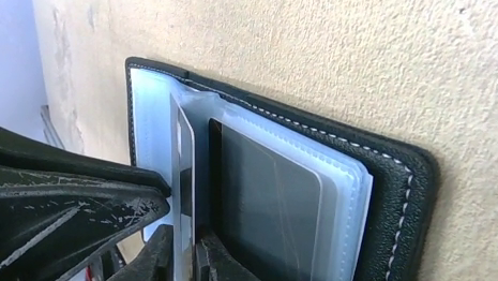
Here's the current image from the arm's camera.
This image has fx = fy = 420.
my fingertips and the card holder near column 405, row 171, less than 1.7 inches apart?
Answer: No.
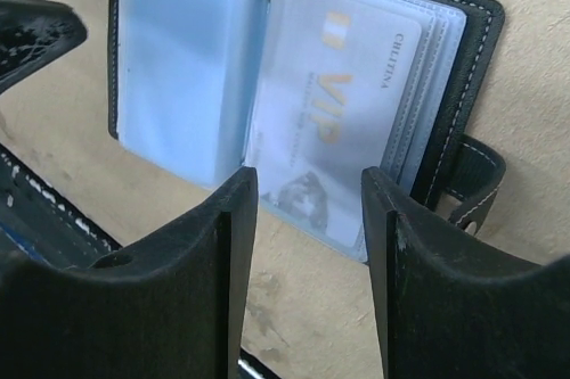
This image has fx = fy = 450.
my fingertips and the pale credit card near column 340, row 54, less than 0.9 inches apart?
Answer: No.
